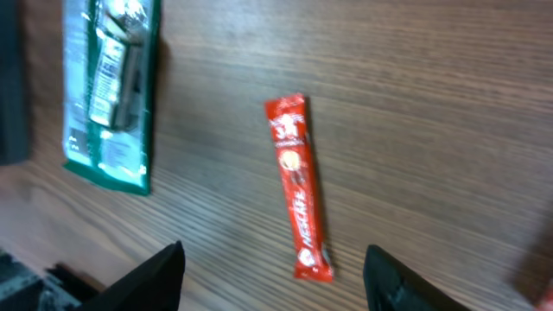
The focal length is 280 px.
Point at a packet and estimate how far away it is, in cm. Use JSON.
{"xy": [287, 117], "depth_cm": 22.0}
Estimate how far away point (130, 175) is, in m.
0.318
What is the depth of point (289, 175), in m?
0.227
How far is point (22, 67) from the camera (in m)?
0.393
